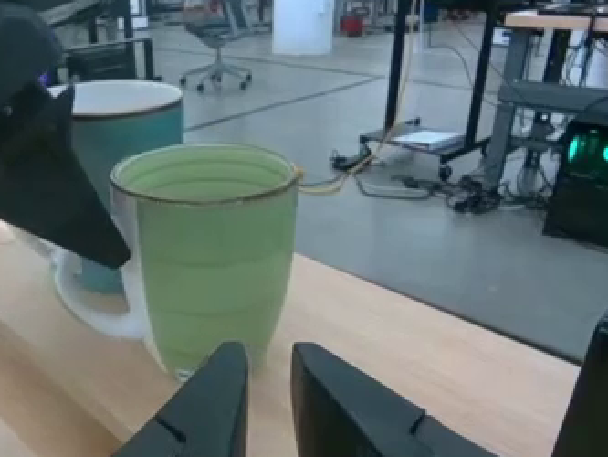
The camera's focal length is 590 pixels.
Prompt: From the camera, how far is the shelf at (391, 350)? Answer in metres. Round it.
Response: 0.3

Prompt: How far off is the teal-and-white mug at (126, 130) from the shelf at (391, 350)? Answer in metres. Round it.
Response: 0.2

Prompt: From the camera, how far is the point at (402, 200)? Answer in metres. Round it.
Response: 2.9

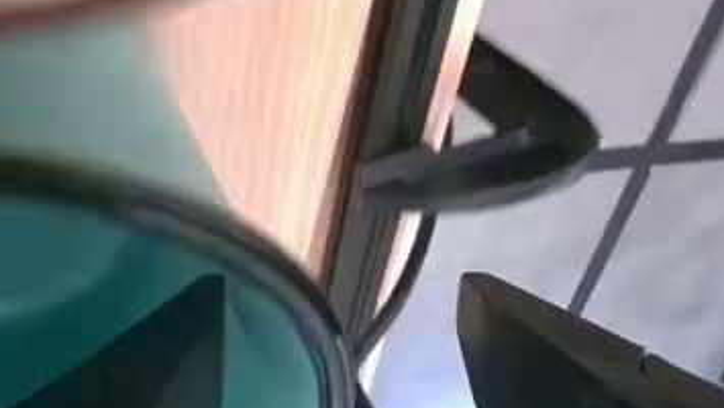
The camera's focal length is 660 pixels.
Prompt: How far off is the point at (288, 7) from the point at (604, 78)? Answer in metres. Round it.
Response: 1.5

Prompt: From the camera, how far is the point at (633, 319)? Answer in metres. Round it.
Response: 2.2

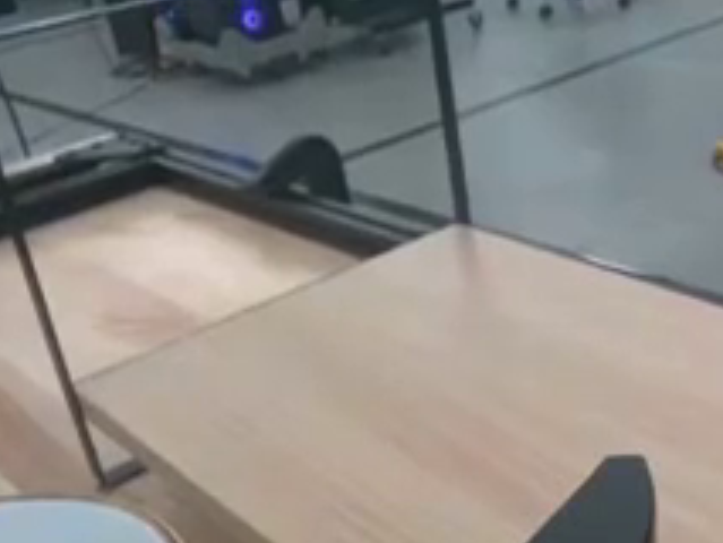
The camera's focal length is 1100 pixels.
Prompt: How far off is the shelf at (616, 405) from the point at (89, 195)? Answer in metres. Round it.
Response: 0.5

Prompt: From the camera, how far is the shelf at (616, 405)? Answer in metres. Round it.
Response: 0.4

